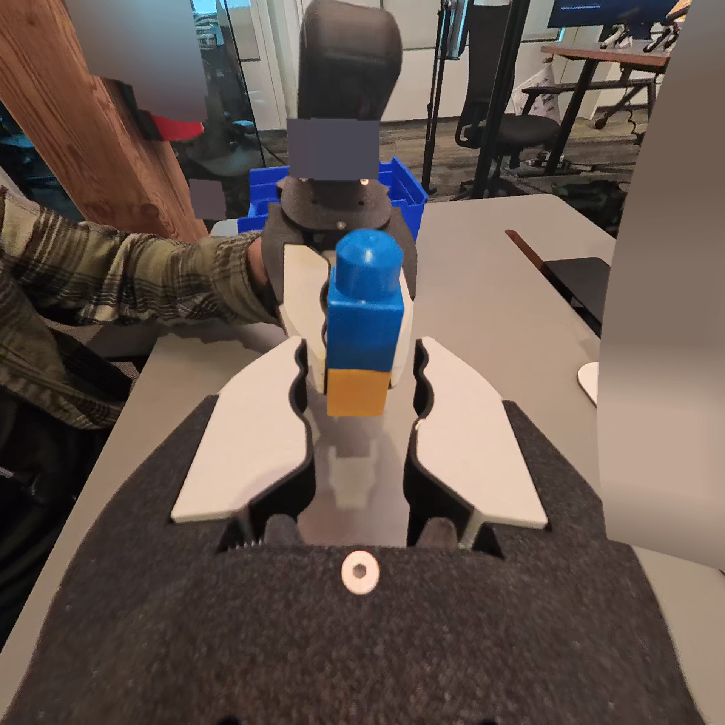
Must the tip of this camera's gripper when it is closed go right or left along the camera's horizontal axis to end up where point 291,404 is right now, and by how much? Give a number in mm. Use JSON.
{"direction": "left", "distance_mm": 21}

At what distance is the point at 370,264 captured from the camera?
0.112 m

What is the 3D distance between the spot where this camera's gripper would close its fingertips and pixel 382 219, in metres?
0.102

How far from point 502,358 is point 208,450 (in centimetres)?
36.4

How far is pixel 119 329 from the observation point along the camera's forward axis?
0.512 m

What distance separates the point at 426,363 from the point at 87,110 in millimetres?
786

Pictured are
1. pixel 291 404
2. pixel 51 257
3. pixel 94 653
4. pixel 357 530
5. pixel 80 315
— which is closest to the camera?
pixel 94 653

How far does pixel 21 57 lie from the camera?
0.477 m

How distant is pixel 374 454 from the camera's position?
0.972 ft

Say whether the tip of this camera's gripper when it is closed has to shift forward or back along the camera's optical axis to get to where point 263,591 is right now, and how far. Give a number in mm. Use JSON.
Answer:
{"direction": "back", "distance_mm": 97}

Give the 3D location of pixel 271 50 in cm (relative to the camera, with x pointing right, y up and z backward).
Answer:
(-102.1, 349.0, -340.6)

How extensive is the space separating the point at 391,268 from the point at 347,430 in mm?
227

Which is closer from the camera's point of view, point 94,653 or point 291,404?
point 94,653

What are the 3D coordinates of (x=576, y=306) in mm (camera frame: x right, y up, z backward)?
(316, 82, -449)

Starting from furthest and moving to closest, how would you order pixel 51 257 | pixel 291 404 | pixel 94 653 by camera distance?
pixel 51 257
pixel 291 404
pixel 94 653

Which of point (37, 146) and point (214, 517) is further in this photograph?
point (37, 146)

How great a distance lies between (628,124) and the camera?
12.538ft

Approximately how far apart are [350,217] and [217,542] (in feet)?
0.619

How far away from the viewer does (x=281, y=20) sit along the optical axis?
10.605 ft

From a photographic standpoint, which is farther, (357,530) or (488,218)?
(488,218)

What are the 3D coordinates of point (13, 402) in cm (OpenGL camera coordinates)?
(-33.9, -3.9, -29.5)

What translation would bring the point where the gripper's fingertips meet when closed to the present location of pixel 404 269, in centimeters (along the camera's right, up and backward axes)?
(2.7, 5.0, -5.0)

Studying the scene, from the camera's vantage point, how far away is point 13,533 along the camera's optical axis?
0.896 ft

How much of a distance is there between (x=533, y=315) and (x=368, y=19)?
386 mm

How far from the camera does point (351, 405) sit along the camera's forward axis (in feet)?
0.546

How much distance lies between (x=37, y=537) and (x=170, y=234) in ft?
2.056

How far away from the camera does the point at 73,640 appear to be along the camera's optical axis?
0.146 ft
